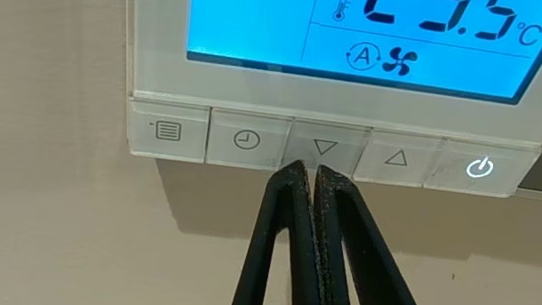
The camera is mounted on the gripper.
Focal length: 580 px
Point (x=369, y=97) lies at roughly 0.110 m from the camera.
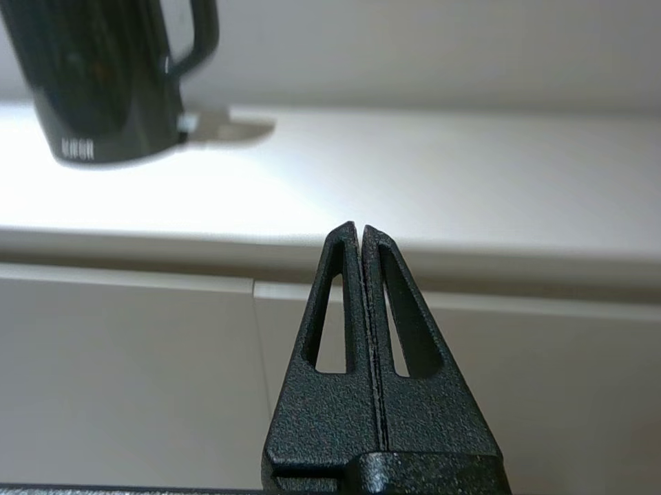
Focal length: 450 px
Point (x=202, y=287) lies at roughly 0.377 m from the camera.
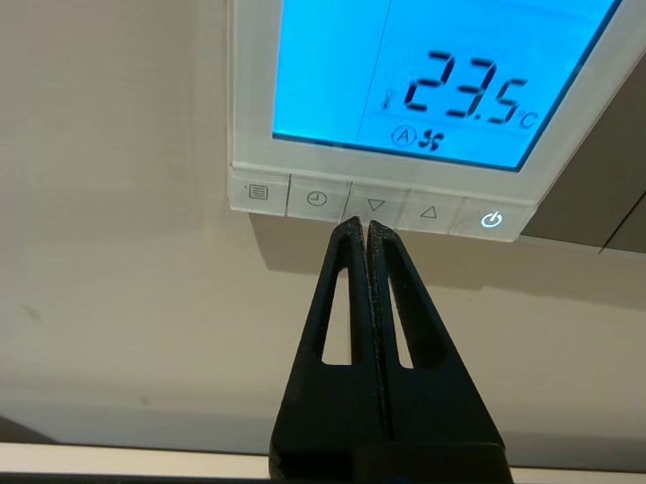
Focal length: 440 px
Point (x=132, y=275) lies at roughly 0.164 m from the camera.
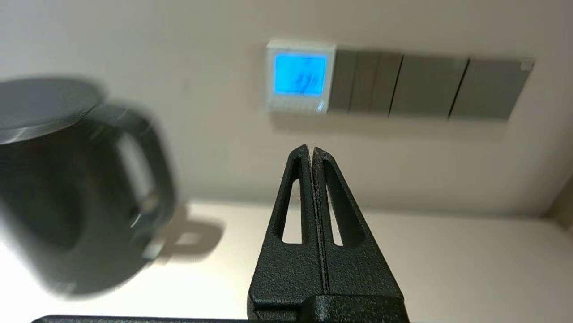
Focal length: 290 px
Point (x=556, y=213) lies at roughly 0.484 m from the camera.
